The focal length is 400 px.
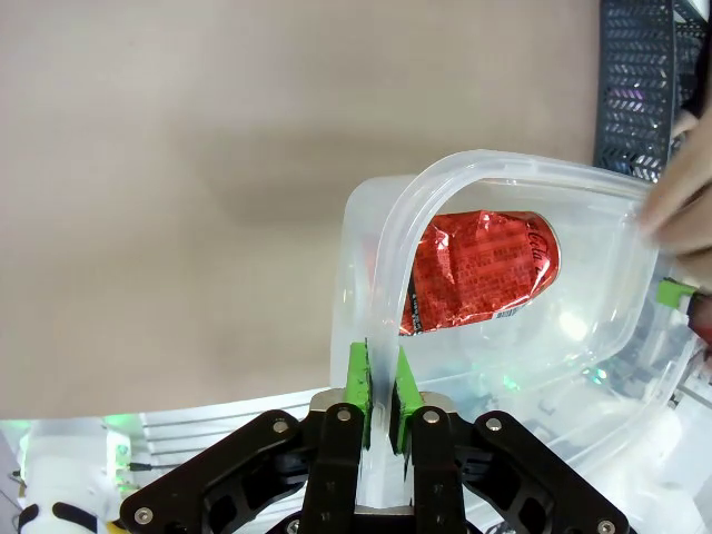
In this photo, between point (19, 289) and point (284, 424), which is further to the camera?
point (19, 289)

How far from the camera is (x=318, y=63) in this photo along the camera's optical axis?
1.010 feet

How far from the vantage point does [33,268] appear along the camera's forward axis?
0.262m

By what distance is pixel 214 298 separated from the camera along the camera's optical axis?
34.5 cm

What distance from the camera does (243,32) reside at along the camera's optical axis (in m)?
0.272

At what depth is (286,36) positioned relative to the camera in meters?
0.287

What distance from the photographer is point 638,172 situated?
427 millimetres

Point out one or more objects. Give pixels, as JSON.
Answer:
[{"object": "tub", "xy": [480, 267]}]

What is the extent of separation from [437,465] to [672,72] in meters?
0.526

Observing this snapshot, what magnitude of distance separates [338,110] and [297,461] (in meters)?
0.300

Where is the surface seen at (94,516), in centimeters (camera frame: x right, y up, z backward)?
(-30.0, -28.0, -33.0)

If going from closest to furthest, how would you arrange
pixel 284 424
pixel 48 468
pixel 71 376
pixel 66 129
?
1. pixel 284 424
2. pixel 66 129
3. pixel 71 376
4. pixel 48 468

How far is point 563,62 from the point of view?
1.360ft

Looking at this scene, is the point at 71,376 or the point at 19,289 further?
the point at 71,376

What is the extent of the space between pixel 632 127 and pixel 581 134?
7.6cm

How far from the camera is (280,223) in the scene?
0.347 metres

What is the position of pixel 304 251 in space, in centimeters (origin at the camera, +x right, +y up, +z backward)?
(-4.7, 1.9, -36.6)
